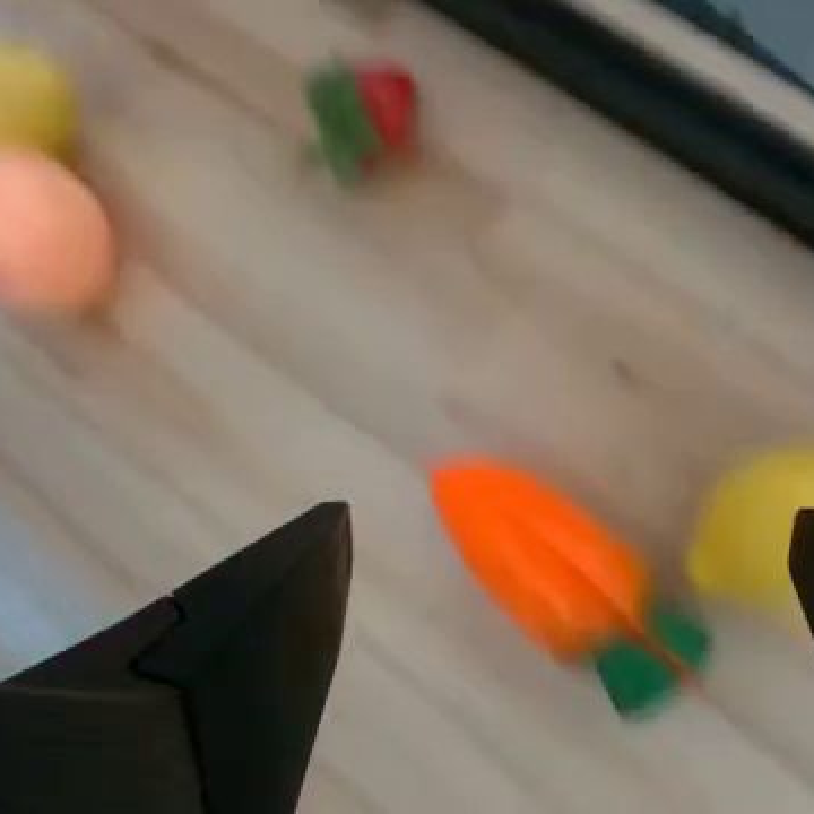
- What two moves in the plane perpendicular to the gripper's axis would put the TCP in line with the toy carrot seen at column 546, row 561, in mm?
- 3 mm right; 53 mm down
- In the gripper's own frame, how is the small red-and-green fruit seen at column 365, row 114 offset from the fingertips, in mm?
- 52 mm left; 63 mm up; 155 mm forward
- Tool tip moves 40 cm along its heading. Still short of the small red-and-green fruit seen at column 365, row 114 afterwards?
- no
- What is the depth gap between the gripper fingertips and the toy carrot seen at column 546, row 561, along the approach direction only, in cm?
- around 7.9 cm
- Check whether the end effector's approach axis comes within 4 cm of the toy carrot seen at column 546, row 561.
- no
